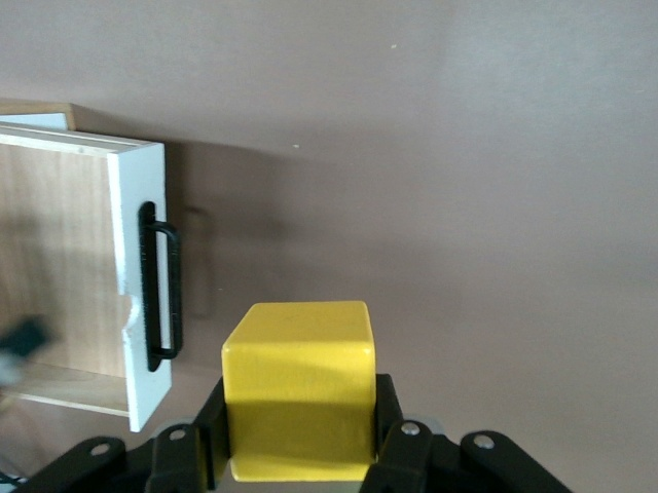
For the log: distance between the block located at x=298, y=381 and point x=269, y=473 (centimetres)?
3 centimeters.
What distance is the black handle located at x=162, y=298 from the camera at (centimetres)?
43 centimeters.
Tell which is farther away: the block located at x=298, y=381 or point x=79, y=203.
Point x=79, y=203.
